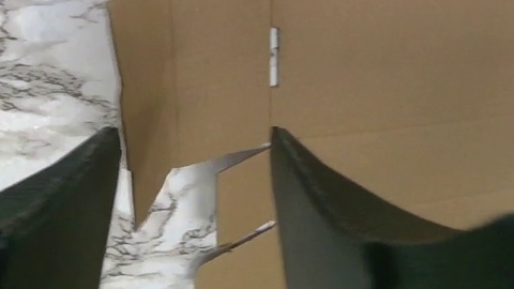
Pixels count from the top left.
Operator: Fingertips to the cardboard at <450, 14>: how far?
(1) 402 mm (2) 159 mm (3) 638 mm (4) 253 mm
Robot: (2) 159 mm
